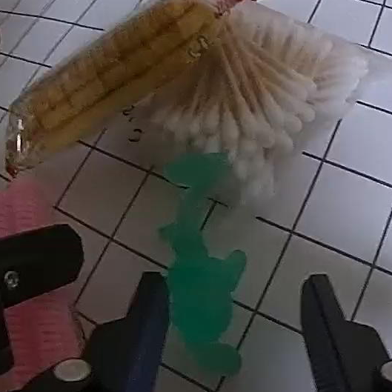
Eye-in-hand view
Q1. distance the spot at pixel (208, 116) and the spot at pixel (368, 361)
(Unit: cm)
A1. Around 8.7 centimeters.

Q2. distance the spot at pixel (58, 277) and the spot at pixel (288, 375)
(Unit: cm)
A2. Around 7.5 centimeters.

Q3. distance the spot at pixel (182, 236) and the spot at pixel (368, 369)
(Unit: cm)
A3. Around 6.4 centimeters.

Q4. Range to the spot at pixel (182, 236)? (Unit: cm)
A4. Approximately 12.7 centimeters.

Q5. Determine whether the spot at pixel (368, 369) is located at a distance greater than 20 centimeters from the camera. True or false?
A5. false

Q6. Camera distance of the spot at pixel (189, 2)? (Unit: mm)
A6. Approximately 127 millimeters.

